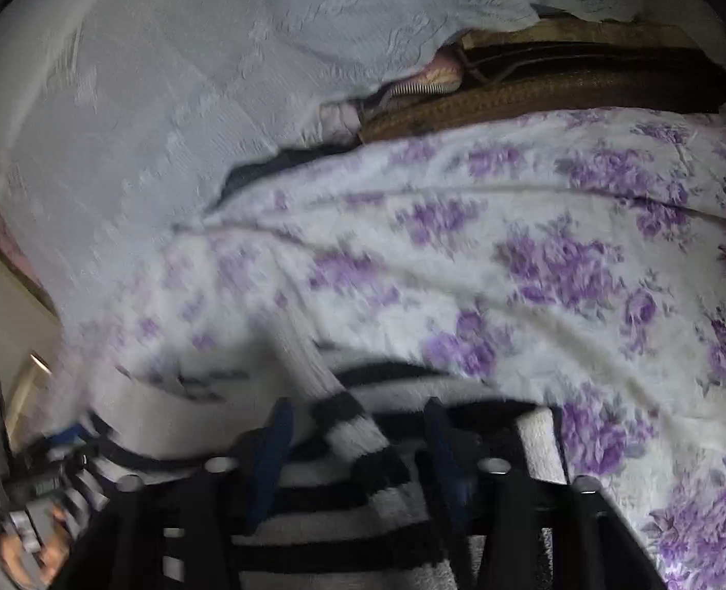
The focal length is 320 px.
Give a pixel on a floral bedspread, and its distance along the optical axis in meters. (x=563, y=283), 0.140 meters
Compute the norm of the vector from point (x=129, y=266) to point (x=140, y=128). 0.365 meters
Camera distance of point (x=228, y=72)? 0.375 meters
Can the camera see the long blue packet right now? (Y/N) N
